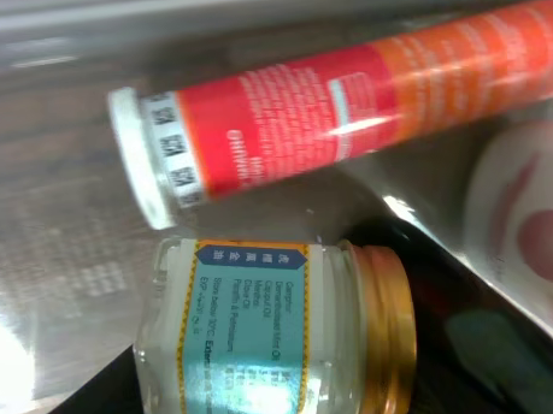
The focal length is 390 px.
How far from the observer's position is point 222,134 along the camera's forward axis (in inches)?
3.62

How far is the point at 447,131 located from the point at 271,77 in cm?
7.4

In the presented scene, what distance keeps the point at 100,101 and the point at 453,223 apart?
0.434ft

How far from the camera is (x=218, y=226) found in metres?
0.132

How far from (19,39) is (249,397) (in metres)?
0.104

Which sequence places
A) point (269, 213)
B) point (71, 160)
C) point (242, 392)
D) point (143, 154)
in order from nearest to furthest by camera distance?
point (242, 392) < point (143, 154) < point (71, 160) < point (269, 213)

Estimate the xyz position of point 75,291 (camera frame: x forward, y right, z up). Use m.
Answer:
(0.129, -0.067, -0.028)

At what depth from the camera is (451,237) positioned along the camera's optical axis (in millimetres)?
156

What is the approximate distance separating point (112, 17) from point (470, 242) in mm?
136

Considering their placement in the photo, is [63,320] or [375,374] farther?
[63,320]

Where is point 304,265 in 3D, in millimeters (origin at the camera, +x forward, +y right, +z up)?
(75, 5, -11)

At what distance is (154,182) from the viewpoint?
0.301ft

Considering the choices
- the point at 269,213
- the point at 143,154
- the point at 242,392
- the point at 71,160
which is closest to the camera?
the point at 242,392

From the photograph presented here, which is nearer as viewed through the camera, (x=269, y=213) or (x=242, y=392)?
(x=242, y=392)

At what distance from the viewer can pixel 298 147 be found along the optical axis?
0.322 feet

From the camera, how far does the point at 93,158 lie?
0.115m

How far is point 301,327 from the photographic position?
6.6cm

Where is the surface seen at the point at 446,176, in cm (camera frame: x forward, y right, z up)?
(14.5, 6.3, 1.1)

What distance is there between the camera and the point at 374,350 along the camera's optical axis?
69 millimetres

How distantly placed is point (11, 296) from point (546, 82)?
6.83 inches

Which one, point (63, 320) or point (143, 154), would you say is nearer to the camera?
point (143, 154)

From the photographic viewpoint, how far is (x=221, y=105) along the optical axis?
0.304ft

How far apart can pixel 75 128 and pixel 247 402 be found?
0.089 metres
